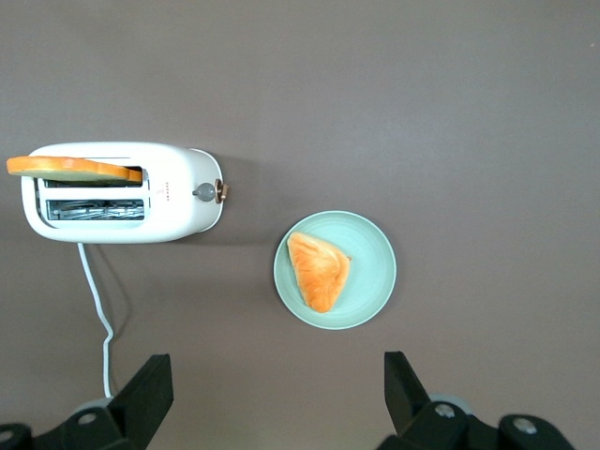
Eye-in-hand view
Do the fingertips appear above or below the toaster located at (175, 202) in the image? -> below
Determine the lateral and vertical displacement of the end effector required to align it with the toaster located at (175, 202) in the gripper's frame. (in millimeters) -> left 150, up 45
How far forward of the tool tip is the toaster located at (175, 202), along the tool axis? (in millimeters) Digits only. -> 297
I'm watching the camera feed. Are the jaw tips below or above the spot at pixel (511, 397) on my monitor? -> above
